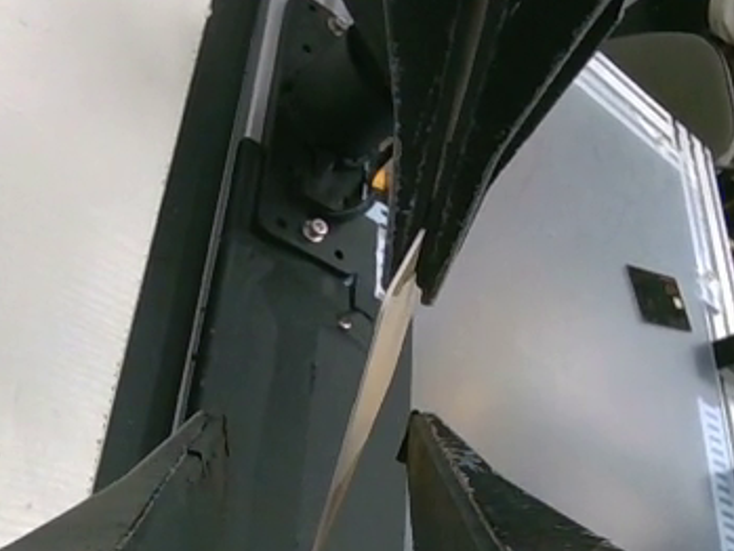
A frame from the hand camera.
With the surface at (726, 453) as zero, what's the depth of the surface at (636, 110)? 165 mm
Which is farther out, the surface at (474, 238) or the surface at (287, 259)? the surface at (474, 238)
I wonder if the surface at (156, 53) is further away from the camera than the surface at (659, 373). Answer yes or no. no
What depth does the camera see the surface at (350, 297) at? 466 mm
how far apart the surface at (726, 453) and the surface at (659, 373) 103 mm
